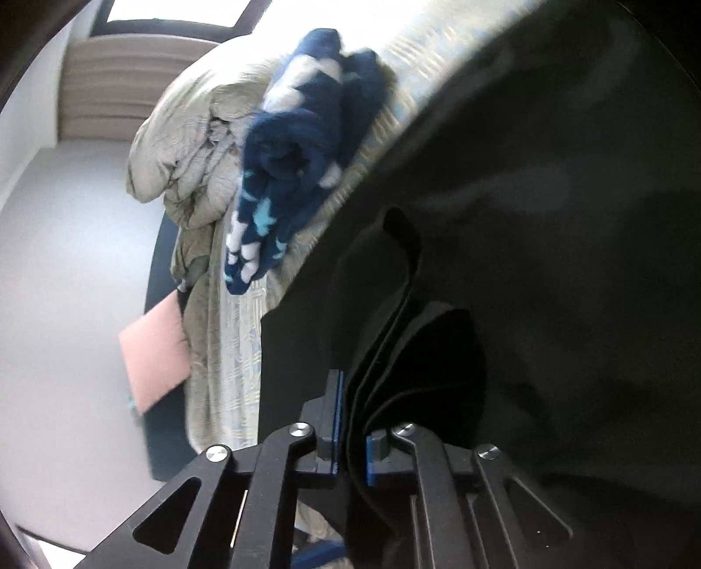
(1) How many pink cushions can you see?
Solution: Just one
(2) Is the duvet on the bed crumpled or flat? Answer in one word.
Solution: Crumpled
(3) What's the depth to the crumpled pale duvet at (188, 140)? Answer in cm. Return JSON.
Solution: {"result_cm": 49.9}
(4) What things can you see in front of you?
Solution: I can see a black cloth in my gripper, a dark blue patterned blanket or towel, a pale duvet on a bed and a pink cushion.
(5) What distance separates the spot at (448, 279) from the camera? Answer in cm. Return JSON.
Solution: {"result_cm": 11.6}
